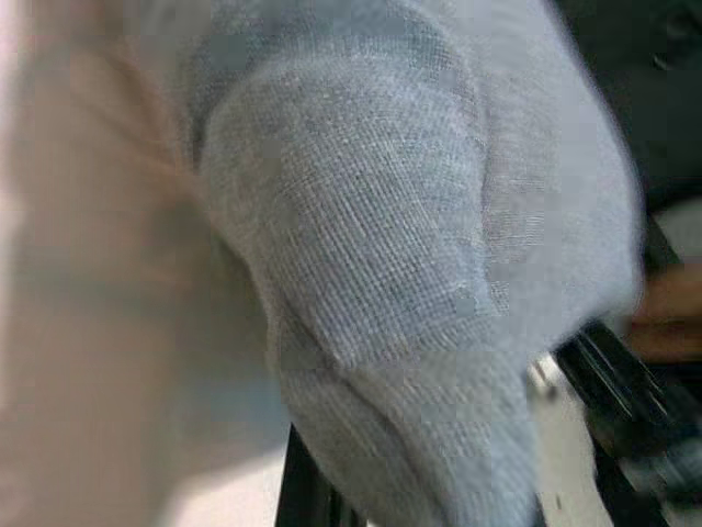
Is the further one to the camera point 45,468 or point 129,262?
point 129,262

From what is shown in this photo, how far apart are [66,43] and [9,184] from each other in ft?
0.20

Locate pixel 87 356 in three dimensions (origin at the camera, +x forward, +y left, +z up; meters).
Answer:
(0.117, 0.071, -0.025)

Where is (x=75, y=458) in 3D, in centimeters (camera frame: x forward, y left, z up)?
(10.6, 6.7, -4.7)

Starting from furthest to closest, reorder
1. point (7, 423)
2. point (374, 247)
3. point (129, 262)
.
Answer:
point (129, 262), point (7, 423), point (374, 247)

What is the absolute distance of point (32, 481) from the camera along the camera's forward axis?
0.10m

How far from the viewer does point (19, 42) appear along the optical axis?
140 millimetres

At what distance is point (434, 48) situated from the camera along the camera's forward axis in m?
0.07

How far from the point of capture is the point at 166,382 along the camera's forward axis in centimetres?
12.9

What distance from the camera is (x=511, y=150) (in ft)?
0.29

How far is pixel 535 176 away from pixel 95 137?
13.5 centimetres

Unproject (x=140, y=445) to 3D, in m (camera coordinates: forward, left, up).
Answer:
(0.118, 0.057, -0.048)

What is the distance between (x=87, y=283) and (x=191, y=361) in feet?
0.12

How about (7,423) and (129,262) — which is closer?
(7,423)

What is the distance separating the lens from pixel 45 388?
0.352ft

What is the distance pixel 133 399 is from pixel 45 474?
25 mm

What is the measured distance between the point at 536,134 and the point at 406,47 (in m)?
0.04

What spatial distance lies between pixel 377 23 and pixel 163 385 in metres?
0.11

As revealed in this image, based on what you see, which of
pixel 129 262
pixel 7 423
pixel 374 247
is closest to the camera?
pixel 374 247

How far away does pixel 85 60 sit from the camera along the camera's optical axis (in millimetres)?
153

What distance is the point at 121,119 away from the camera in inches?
6.03

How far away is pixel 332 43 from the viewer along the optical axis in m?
0.06

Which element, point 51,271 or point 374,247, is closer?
point 374,247
